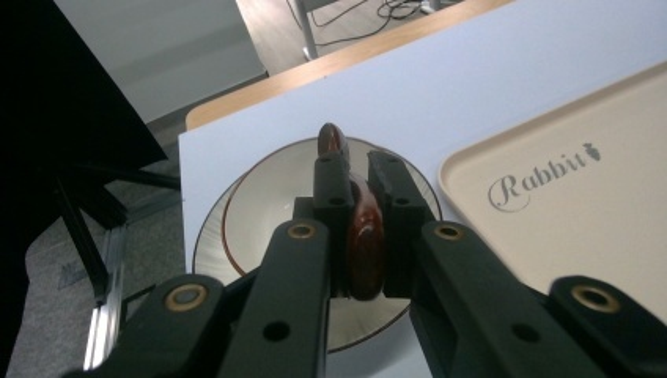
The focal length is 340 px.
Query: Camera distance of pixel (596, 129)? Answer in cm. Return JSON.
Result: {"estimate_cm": 28.3}
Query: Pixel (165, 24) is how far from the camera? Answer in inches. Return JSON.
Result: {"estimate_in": 57.7}
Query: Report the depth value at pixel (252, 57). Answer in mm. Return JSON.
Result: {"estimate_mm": 1704}
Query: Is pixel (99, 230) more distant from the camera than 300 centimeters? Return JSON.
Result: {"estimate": false}
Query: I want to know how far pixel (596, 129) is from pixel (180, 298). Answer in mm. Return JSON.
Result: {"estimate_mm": 340}
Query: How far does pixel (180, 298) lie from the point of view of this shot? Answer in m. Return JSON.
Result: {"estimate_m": 0.061}
